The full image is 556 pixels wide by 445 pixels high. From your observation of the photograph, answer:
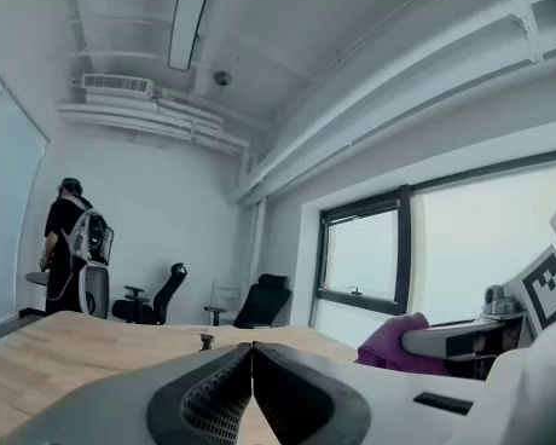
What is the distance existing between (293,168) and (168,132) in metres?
1.810

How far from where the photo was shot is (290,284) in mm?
1820

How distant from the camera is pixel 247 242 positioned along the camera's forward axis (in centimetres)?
271.2

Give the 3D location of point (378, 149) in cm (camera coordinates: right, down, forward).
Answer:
(74.9, -55.4, 131.3)

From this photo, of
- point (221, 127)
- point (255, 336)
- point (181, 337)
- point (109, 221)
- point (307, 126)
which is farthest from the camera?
point (221, 127)

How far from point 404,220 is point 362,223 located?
407 millimetres

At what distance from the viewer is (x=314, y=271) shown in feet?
6.238

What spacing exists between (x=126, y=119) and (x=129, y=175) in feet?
2.510

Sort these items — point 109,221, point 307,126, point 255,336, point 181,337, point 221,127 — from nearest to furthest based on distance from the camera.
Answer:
point 181,337, point 255,336, point 307,126, point 109,221, point 221,127

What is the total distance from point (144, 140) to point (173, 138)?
1.427ft

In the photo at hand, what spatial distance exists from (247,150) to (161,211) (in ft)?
4.704

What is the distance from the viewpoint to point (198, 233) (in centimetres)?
238.0

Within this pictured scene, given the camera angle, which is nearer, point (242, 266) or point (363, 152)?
point (363, 152)

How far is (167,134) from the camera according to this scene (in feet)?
7.202

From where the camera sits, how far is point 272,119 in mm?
2640

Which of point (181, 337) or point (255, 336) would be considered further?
point (255, 336)

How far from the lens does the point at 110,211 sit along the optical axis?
1.809m

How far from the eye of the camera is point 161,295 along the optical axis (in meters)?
1.745

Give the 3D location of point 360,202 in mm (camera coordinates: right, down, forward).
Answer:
(766, -198, 1704)

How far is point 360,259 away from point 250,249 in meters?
1.327

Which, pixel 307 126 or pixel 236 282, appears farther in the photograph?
pixel 236 282

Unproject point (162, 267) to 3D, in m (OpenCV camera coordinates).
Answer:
(-1.477, 0.548, 2.019)

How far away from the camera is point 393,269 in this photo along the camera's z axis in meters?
1.288
